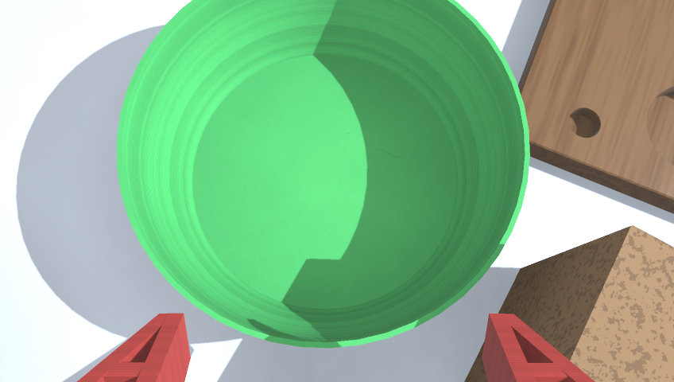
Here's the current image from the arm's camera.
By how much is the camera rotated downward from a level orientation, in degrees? 76°
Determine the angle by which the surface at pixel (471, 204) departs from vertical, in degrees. 19°
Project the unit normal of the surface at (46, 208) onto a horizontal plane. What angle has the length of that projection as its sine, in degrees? 0°
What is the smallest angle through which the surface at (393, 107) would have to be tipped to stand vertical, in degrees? 90°
